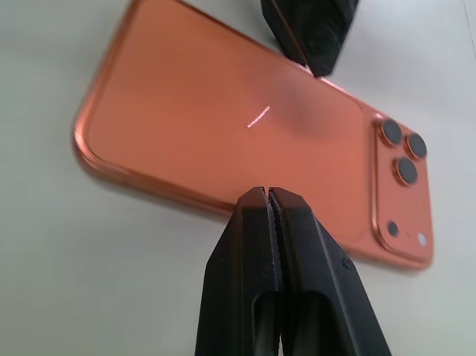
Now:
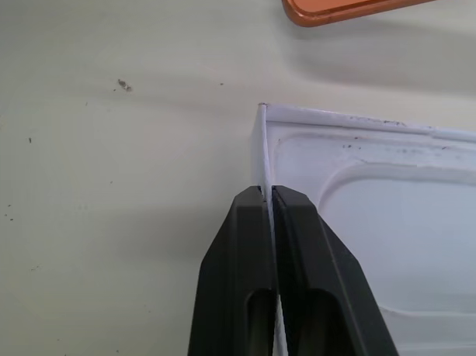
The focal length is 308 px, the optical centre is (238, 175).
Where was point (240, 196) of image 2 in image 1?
on the gripper
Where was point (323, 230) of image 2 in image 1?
on the gripper
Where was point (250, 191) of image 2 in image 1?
on the gripper
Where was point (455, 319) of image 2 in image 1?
out of view
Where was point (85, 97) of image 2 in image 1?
out of view
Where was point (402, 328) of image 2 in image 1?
out of view
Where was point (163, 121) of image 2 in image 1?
out of view
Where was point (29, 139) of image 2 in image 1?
out of view
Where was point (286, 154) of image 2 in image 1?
out of view
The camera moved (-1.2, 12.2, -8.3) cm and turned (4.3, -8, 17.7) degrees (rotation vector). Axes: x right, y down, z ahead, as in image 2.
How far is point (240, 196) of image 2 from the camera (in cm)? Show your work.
In image 1: it moves with the camera, so can't triangulate
Estimated depth ~ 8.5 cm
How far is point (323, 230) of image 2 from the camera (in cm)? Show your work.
In image 1: it moves with the camera, so can't triangulate
Estimated depth ~ 7.0 cm
